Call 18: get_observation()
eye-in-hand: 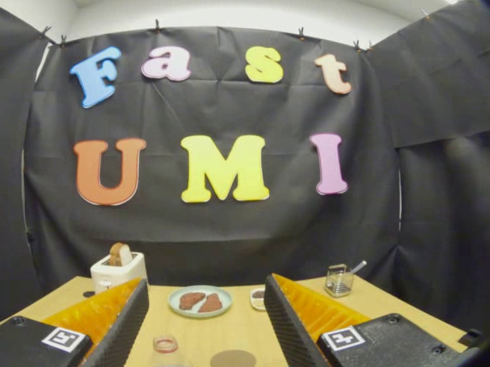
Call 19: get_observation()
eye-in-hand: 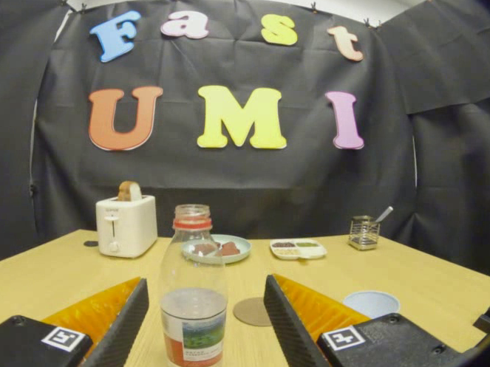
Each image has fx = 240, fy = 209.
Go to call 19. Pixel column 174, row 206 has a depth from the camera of 33.2 inches.
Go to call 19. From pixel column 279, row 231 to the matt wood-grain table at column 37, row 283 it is 31.9 inches.
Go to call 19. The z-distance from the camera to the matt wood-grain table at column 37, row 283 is 11.6 inches.
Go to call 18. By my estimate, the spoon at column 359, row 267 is 27.2 inches from the camera.
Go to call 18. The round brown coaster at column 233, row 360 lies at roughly 14.9 inches from the camera.
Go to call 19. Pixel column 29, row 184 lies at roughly 28.0 inches from the camera.
